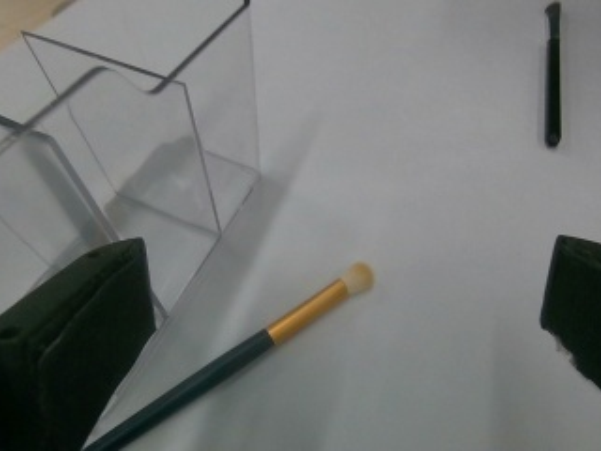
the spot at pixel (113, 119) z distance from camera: 91 millimetres
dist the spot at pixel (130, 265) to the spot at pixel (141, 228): 44 millimetres
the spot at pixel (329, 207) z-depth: 189 millimetres
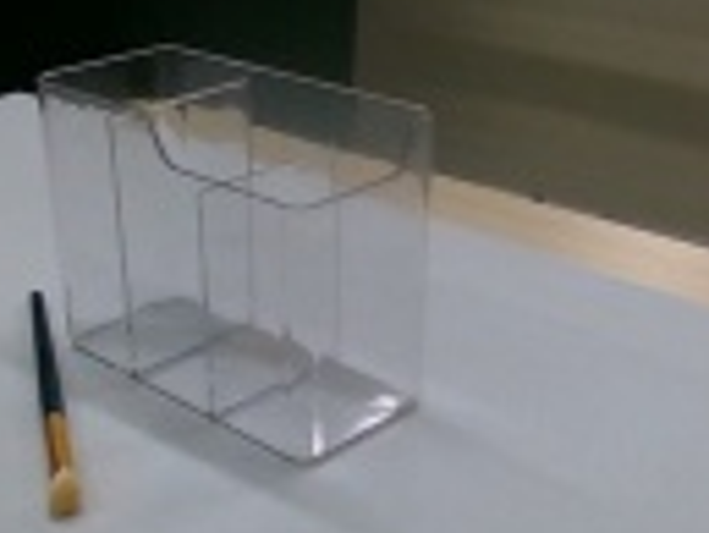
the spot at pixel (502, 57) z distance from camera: 1690 millimetres
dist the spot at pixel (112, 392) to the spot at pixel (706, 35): 1254 millimetres
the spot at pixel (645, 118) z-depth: 1591 millimetres
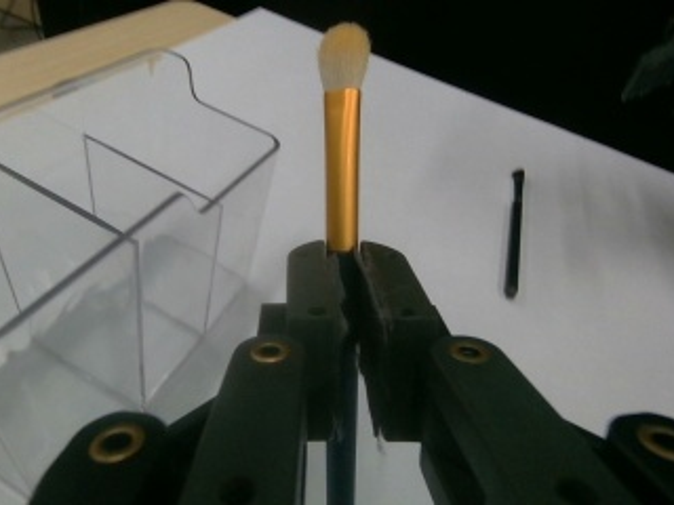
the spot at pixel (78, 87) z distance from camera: 142 millimetres
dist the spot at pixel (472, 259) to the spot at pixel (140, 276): 228 millimetres
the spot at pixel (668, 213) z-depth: 420 millimetres
